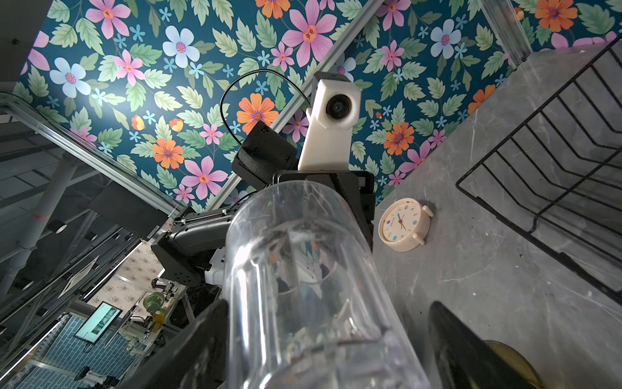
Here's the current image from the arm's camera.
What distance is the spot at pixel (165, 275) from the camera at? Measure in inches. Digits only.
16.2
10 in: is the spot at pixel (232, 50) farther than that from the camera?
yes
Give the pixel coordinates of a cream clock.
(402, 224)
